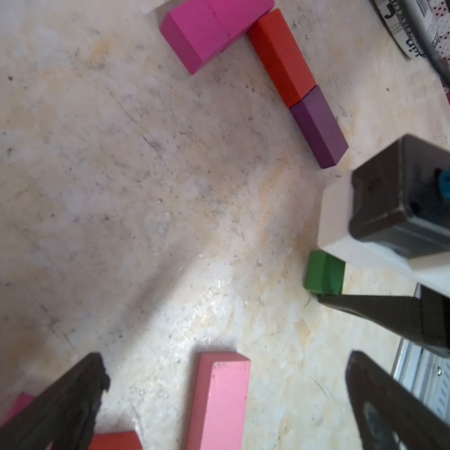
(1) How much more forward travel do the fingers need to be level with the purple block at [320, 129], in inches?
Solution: That'd be 6.1 in.
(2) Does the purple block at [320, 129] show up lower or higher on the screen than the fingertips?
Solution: In the frame, the purple block at [320, 129] appears higher than the fingertips.
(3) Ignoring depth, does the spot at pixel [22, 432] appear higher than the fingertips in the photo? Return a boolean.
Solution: False.
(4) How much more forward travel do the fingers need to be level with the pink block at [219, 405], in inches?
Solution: That'd be 0.8 in.
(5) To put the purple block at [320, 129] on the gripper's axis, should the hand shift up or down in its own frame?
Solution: It's up in the gripper's frame.
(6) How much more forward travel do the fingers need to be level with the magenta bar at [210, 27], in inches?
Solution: That'd be 4.9 in.
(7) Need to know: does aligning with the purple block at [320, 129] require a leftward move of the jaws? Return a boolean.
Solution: false
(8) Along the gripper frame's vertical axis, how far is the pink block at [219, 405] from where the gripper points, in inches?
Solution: Shift 2.3 in down.
